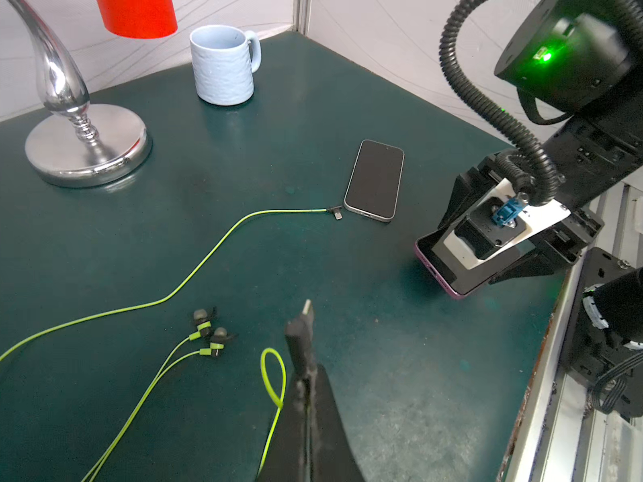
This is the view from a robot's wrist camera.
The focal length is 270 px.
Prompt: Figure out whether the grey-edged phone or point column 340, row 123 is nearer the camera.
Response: The grey-edged phone

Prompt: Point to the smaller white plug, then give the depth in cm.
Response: Not found

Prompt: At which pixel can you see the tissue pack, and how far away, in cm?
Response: No tissue pack in this image

